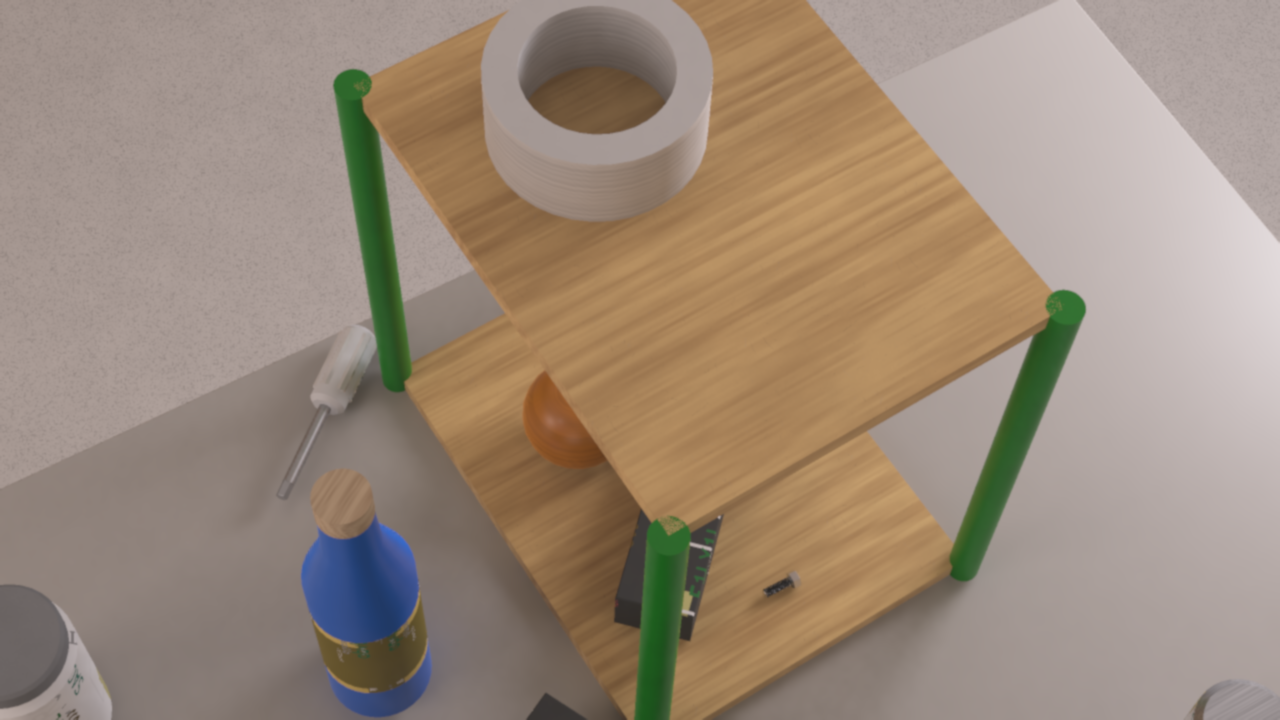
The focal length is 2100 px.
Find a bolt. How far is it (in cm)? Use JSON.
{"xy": [783, 584], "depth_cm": 123.1}
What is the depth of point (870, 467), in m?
1.28
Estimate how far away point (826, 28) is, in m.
1.07
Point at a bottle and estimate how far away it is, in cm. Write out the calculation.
Location: (364, 601)
Opposite edges: (307, 603), (418, 581)
Size in pixels = √((418 - 307)² + (603 - 581)²) = 113 px
True size ≈ 5.8 cm
Distance = focal length × true size / size in pixels = 2100 × 5.8 / 113 = 107.8 cm
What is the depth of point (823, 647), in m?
1.22
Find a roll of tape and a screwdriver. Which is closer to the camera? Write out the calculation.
Roll of tape: pixel (596, 161), depth ≈ 96.9 cm
Screwdriver: pixel (333, 391), depth ≈ 128.1 cm
Compare the depths: 96.9 < 128.1
Closer to the camera: roll of tape
